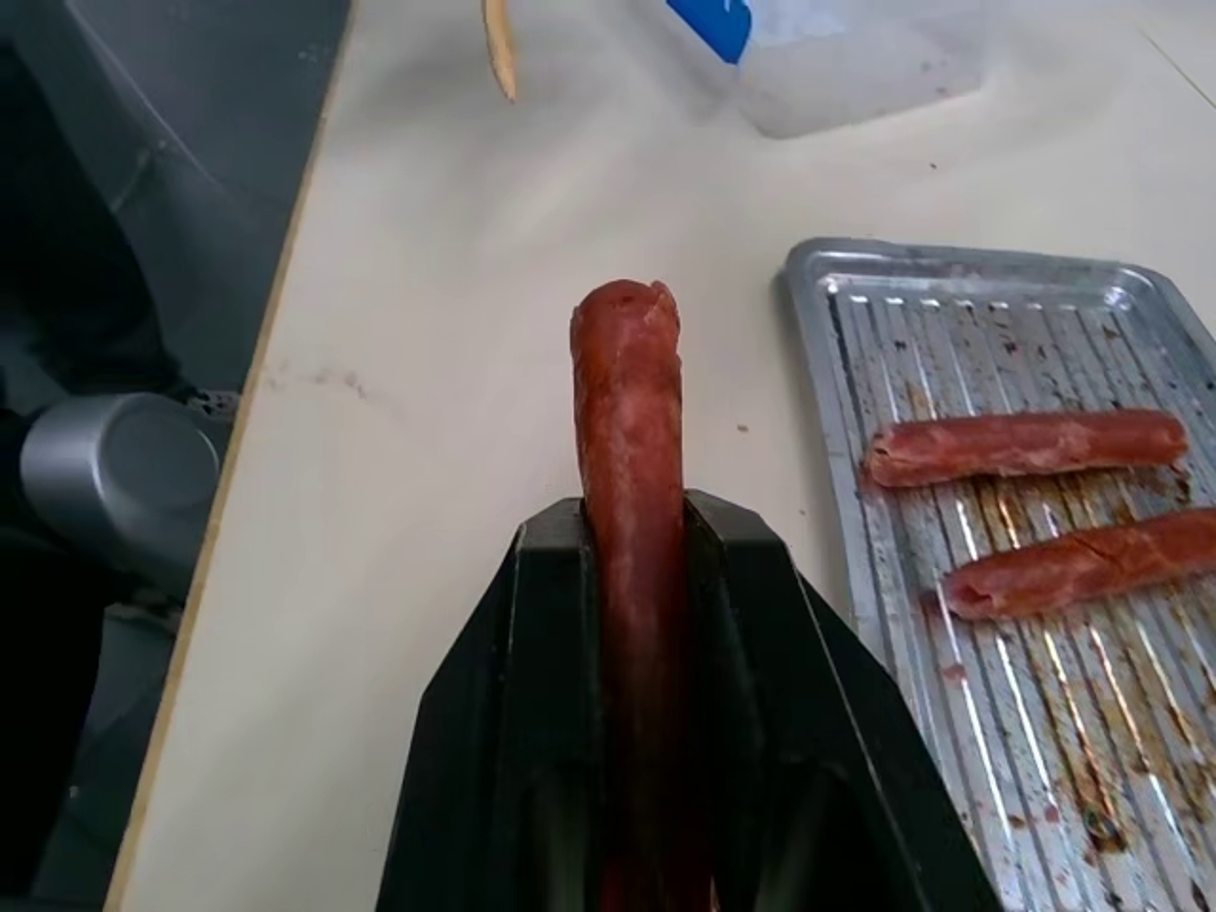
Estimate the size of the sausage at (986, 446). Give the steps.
Physical span ≈ 9.3 cm
Endpoints: (866, 457), (1184, 430)
Span in pixels = sqrt((1184 - 866)^2 + (457 - 430)^2) = 319 px
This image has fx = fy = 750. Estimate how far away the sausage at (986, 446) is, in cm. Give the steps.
Distance from the camera = focal length * physical span / span in pixels = 750 * 9.3 / 319 = 21.9 cm
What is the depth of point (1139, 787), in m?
0.170
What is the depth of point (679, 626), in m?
0.079
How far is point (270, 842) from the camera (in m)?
0.165
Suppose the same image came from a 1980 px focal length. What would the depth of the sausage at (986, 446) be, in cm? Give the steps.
Distance from the camera = focal length * physical span / span in pixels = 1980 * 9.3 / 319 = 57.7 cm
